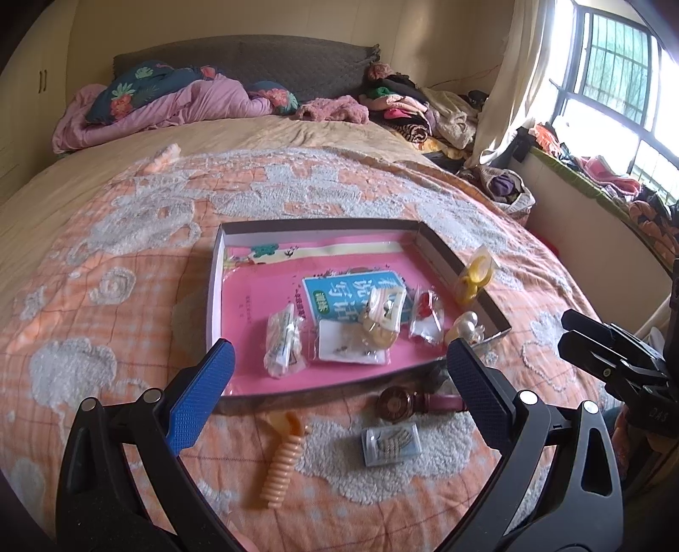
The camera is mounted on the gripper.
Going straight from the small packet @ (x=391, y=444) to the shallow pink-lined cardboard tray @ (x=217, y=272) covers 23.5 cm.
Comparing point (x=394, y=80) with the peach spiral clip @ (x=284, y=461), the nearer to the camera is the peach spiral clip @ (x=284, y=461).
The distance from the camera to point (x=442, y=211) comes out to 54.8 cm.
Point (x=303, y=363) and the peach spiral clip @ (x=284, y=461) are 8.5 cm apart.
Of the shallow pink-lined cardboard tray @ (x=217, y=272) and the small packet @ (x=391, y=444), nearest the camera position is the small packet.
The distance from point (x=394, y=80) to point (x=408, y=311) is 197.6 cm.
